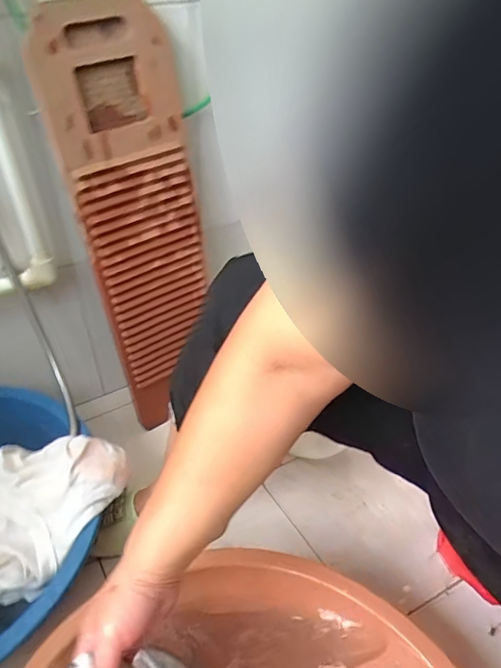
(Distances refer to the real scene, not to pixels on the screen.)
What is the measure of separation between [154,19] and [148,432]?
0.653 meters

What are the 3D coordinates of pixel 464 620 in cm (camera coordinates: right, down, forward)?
(30.0, 40.6, 62.5)

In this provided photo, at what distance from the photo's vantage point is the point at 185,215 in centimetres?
77.0

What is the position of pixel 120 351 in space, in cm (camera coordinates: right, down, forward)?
(-22.9, 3.3, 77.8)

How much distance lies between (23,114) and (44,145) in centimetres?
6.0

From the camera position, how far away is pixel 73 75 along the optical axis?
2.023ft

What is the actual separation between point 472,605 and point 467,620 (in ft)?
0.088

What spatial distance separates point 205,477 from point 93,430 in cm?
64.5

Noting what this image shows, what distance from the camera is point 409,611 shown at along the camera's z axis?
631 millimetres

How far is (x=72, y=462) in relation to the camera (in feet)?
2.002

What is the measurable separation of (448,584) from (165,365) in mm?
573

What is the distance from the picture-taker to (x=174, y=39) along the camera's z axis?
69.7 centimetres

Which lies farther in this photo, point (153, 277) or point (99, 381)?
point (99, 381)

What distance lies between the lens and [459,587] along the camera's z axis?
0.634 metres

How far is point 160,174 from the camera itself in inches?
28.47

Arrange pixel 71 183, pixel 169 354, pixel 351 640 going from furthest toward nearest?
pixel 169 354 > pixel 71 183 > pixel 351 640

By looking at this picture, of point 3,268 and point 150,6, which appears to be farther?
point 3,268

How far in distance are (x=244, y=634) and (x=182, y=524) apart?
0.268m

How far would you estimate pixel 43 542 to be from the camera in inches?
20.98

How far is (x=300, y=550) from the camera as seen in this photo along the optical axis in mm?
685

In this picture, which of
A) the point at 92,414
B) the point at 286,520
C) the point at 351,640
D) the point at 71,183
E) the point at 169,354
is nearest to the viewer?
the point at 351,640

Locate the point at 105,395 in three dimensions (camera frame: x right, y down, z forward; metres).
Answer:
(-0.318, 0.138, 0.960)

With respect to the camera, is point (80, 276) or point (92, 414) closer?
point (80, 276)
